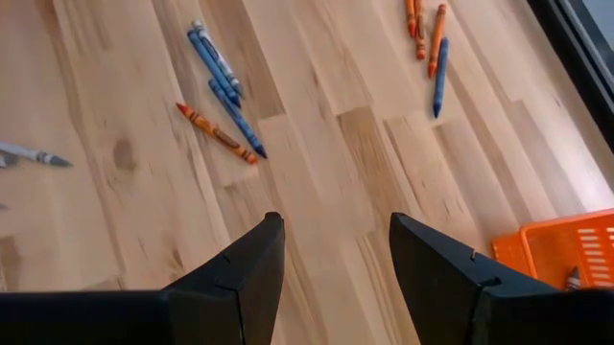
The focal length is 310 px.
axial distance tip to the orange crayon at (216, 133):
18.4 centimeters
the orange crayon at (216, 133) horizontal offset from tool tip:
left 10.0 centimeters
